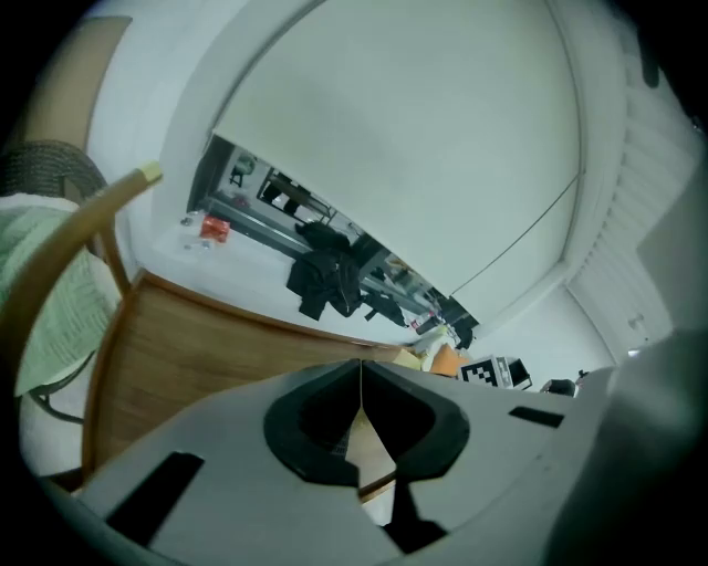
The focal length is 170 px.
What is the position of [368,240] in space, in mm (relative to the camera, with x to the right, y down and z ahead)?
(71, -242, 993)

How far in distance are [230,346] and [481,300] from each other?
6.833 feet

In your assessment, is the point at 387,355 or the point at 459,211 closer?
the point at 387,355

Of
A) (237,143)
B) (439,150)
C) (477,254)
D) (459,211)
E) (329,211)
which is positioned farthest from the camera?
(329,211)

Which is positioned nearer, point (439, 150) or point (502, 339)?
point (439, 150)

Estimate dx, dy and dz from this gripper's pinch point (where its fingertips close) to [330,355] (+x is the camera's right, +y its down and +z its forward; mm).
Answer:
(-58, 87, 185)

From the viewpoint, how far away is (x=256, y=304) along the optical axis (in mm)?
558

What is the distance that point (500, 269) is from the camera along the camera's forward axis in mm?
1245

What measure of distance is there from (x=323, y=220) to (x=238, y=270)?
1.145 meters

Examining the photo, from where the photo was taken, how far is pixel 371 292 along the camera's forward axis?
1162 mm

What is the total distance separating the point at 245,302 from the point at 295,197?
1246 millimetres

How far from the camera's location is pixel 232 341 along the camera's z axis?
194mm

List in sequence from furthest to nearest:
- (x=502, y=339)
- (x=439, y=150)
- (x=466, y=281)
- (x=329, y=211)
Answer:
(x=502, y=339)
(x=329, y=211)
(x=466, y=281)
(x=439, y=150)

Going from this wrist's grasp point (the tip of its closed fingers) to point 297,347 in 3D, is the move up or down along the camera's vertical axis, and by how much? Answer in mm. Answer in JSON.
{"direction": "down", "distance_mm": 60}

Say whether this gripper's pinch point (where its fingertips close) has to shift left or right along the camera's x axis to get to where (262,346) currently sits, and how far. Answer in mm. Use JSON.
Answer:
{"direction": "left", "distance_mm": 149}

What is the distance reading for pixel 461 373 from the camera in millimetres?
227

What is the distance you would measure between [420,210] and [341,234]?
521 millimetres

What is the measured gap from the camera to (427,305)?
188.1 cm

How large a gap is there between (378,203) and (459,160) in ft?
1.362

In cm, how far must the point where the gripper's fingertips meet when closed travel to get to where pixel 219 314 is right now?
22.3

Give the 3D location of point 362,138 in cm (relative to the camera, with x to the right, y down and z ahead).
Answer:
(1.7, -48.3, 46.9)

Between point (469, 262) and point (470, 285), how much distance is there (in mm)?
349

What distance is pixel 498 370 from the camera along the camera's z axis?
0.191 metres

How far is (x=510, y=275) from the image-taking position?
1.399 m

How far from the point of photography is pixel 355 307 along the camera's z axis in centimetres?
92.5

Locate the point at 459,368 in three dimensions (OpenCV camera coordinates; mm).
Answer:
(170, 147, 233)

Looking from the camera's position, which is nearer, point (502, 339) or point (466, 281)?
point (466, 281)
